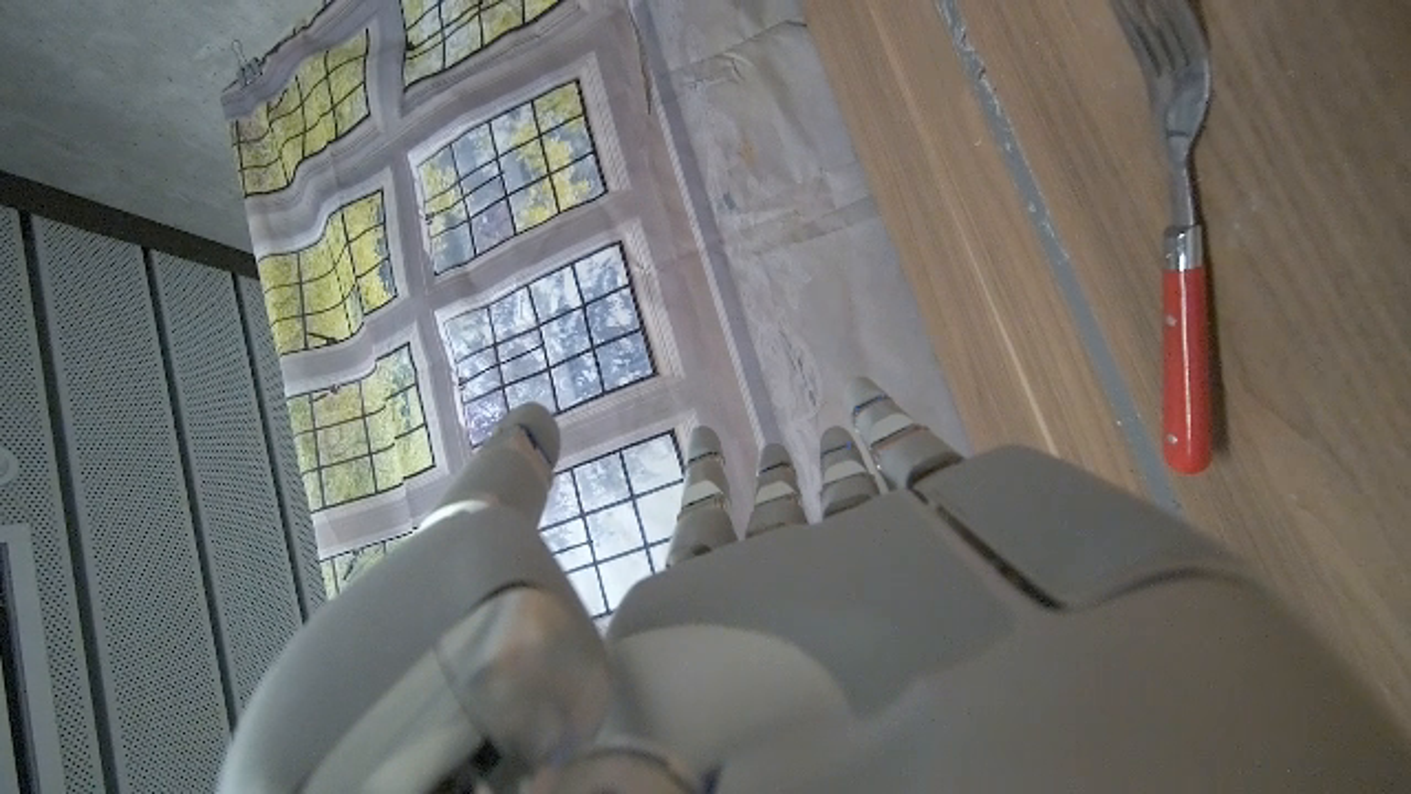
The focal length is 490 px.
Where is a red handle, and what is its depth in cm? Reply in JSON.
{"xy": [1187, 428], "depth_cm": 21.2}
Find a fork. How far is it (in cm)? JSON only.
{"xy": [1178, 95], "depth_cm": 18.1}
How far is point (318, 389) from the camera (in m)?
0.736
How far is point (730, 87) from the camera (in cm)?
60.7
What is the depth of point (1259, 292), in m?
0.178
